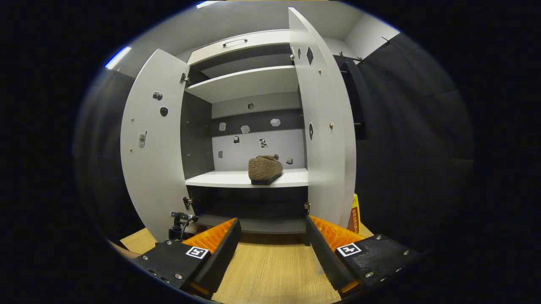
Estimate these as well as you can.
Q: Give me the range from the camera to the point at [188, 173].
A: Somewhere near 50.2cm.
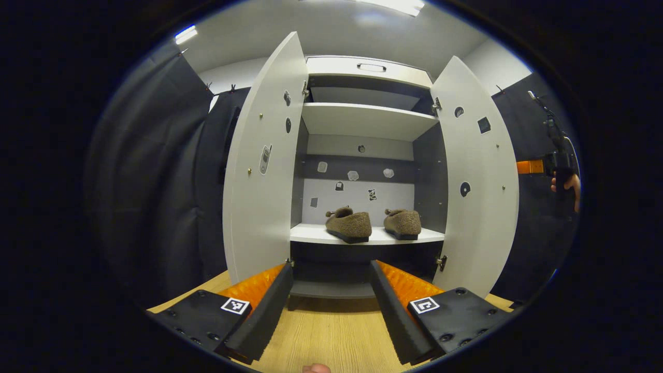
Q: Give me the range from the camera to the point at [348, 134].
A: Somewhere near 75.5cm.
